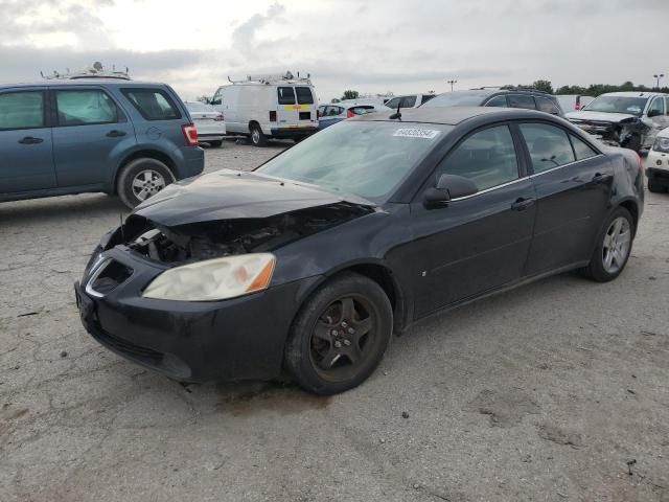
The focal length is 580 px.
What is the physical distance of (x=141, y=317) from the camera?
9.37 feet

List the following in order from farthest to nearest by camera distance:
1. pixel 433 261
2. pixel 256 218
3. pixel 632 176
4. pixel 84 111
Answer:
pixel 84 111 > pixel 632 176 > pixel 433 261 > pixel 256 218

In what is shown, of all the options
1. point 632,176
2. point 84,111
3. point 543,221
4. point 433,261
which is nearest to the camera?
point 433,261

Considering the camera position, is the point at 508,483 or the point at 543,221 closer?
the point at 508,483

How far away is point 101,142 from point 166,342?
5.49 meters

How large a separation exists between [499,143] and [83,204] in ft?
22.2

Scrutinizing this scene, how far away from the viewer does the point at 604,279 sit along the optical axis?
5.08 meters

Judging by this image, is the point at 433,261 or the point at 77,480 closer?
the point at 77,480

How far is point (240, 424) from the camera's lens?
298cm

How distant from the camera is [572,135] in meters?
4.73

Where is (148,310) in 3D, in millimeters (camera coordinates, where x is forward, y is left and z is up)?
(2836, 902, -287)

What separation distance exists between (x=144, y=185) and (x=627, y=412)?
6554mm

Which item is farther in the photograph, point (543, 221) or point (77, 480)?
point (543, 221)

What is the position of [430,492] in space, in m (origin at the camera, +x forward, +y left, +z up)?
(2.49, -0.41, -1.03)

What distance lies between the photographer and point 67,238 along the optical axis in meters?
6.65

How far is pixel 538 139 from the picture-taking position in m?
4.45

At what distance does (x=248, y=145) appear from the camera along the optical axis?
64.7 feet

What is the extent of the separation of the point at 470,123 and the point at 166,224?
84.5 inches

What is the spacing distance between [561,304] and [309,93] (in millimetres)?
15835

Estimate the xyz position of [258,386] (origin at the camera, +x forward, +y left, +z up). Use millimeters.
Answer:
(3314, 431, -769)

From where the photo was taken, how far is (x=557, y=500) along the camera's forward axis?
2.45 m

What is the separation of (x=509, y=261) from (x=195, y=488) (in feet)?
8.49

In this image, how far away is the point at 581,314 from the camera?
4445 mm
